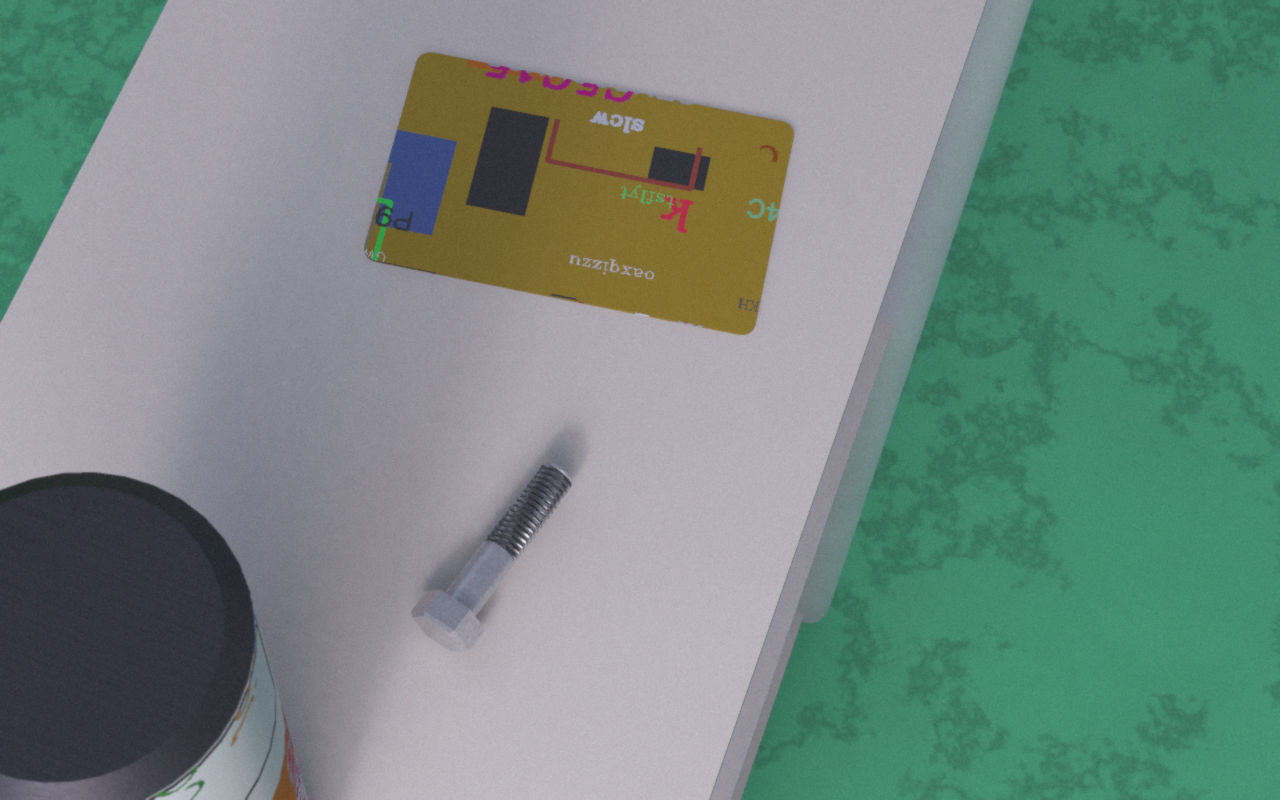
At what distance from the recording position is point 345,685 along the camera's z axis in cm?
49.5

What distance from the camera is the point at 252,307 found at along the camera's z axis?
0.53m

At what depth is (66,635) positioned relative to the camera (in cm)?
35.6

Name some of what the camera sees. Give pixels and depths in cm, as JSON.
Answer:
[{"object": "bolt", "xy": [490, 563], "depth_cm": 49.6}]

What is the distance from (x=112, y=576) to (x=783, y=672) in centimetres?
78.2

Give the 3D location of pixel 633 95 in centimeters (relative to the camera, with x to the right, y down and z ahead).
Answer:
(-0.1, -6.8, 55.4)

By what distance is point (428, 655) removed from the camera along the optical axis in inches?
19.61

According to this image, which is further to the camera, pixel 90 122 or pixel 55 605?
pixel 90 122

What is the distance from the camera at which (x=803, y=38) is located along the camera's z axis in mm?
564

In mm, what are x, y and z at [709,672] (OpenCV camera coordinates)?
(14, 55, 499)

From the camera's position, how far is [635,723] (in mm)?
494

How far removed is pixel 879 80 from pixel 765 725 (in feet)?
1.95

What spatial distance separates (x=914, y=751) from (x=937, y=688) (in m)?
0.03

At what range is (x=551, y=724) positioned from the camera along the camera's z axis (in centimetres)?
49.3

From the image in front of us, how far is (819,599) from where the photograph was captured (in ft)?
3.67

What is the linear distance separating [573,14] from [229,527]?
14.4 centimetres

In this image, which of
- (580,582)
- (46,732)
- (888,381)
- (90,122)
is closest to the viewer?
(46,732)
